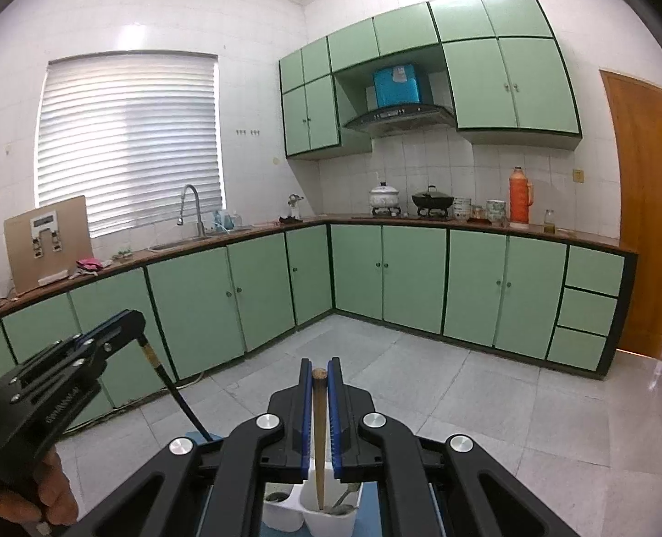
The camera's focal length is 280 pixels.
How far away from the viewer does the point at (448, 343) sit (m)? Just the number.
1.71
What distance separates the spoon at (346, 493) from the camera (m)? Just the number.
0.26
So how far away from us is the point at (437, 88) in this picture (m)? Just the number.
1.80
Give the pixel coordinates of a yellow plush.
no yellow plush in this image
